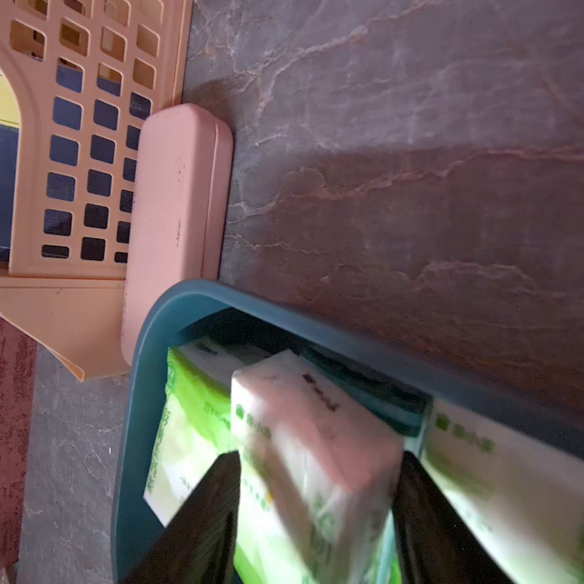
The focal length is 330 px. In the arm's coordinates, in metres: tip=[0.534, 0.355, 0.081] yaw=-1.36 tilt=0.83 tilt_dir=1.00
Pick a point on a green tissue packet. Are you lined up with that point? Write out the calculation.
Green tissue packet: at (304, 414)
Where the gripper would land, going straight down: (311, 472)
Gap right in the picture ≈ 0.000 m
Gap up in the picture ≈ 0.016 m
Picture right, in the arm's axes = (cos(yaw), sin(yaw)) = (cos(-1.36), sin(-1.36)) = (0.209, -0.978)
Picture up, in the arm's axes = (-sin(yaw), cos(yaw)) = (0.978, 0.209)
Move = gap right · picture right + gap up · picture up = 0.000 · (0.209, -0.978) + 0.016 · (0.978, 0.209) = (0.016, 0.003) m
Target = tip + move = (0.534, 0.355) + (0.016, 0.003) = (0.550, 0.358) m
Length of the move = √(0.016² + 0.003²) = 0.016 m
Lined up (within 0.02 m)? 0.016 < 0.02, so yes
